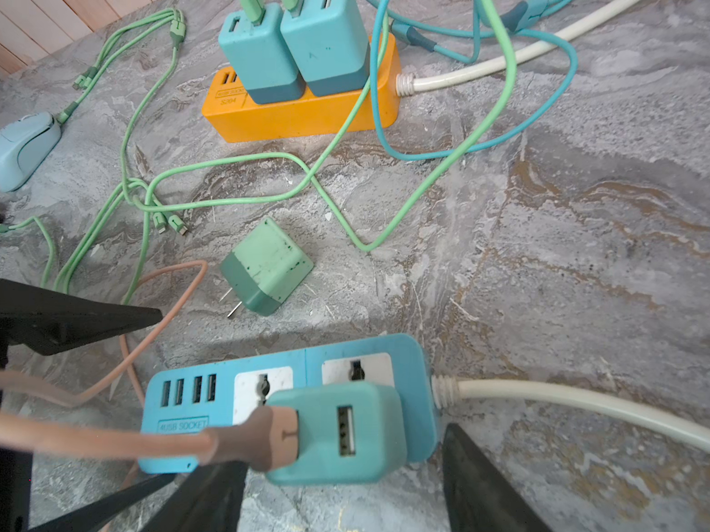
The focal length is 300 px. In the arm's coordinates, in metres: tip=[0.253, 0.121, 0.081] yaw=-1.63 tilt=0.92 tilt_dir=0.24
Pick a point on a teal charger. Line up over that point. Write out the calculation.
Teal charger: at (353, 434)
Going straight down, the gripper lands at: (348, 442)
Error right in the picture ≈ 0.003 m
Error up in the picture ≈ 0.002 m
Picture right, in the arm's axes = (cos(yaw), sin(yaw)) = (cos(-1.63), sin(-1.63)) = (-0.059, -0.998)
Picture up, in the arm's axes = (-sin(yaw), cos(yaw)) = (0.998, -0.059)
Move = error right × picture right + error up × picture up = 0.003 × (-0.059, -0.998) + 0.002 × (0.998, -0.059) = (0.002, -0.003) m
New position = tip + move = (0.253, 0.121) + (0.002, -0.003) = (0.255, 0.118) m
Distance to move = √(0.002² + (-0.003)²) = 0.004 m
Lined up to begin with (within 0.02 m)? 0.004 < 0.02, so yes
